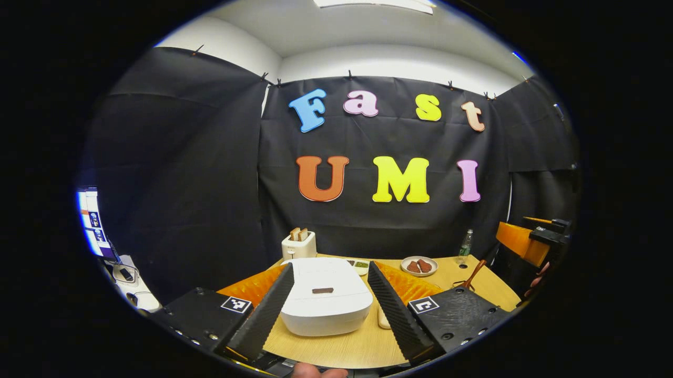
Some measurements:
Checking: how far is point (344, 177) from my camera right now in mm? Roughly is fine. Write numbers in words.
Nine hundred twenty-eight millimetres.
What distance is point (392, 97) from the camera at in mm? Roughly is fine. Write numbers in words.
Eight hundred fifty-two millimetres.
Is distance camera to point (396, 211) smaller than 2000 millimetres? Write 1 for yes and 0 for no.
1
What is the distance between point (344, 177) and point (392, 97), measured point to point in mm? Roughly is fine. Write numbers in words.
Six hundred sixty-one millimetres.
Now find how far point (387, 155) is from point (269, 265). Use mm. Roughly is fine. Write numbers in words.
One thousand one hundred sixteen millimetres.
